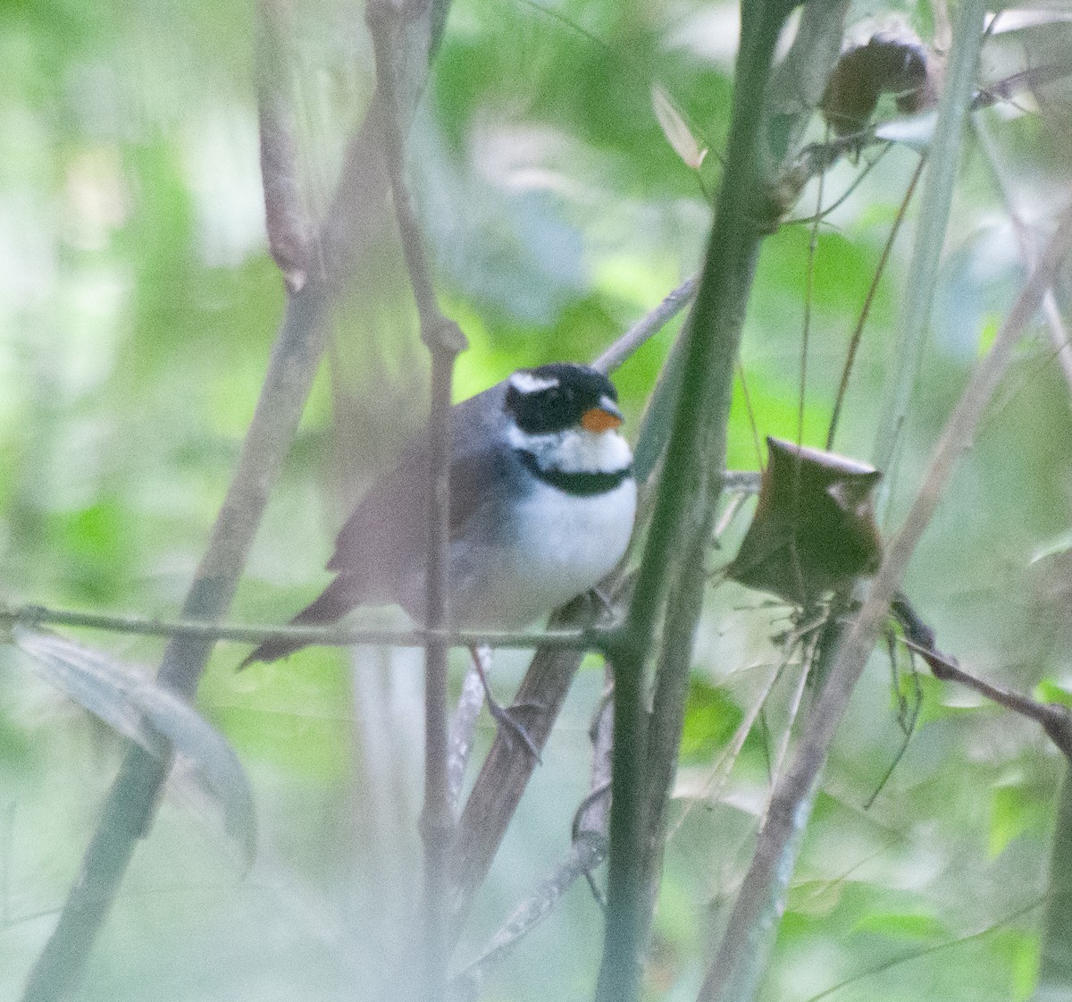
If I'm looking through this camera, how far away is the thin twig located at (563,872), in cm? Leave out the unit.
62.9

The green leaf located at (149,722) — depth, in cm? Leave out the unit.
47.1

